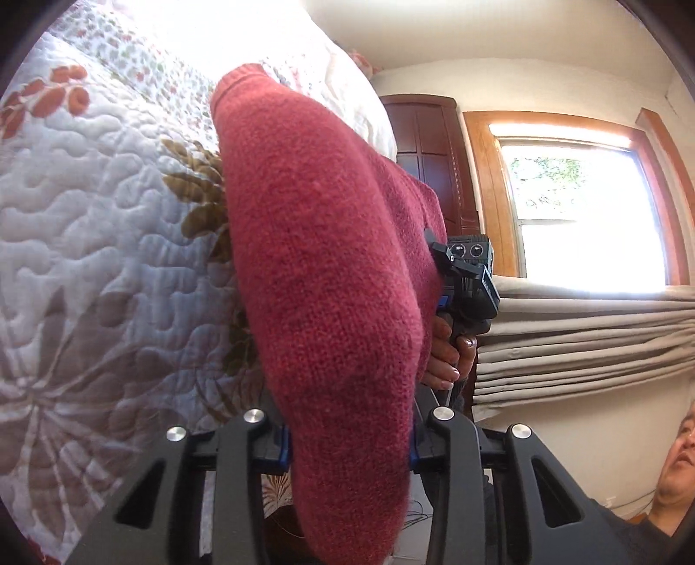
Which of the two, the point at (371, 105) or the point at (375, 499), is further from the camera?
the point at (371, 105)
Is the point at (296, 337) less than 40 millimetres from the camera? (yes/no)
no
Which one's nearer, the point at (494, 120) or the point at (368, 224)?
the point at (368, 224)
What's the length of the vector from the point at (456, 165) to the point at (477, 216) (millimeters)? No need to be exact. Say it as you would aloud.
two hundred seventy-eight millimetres
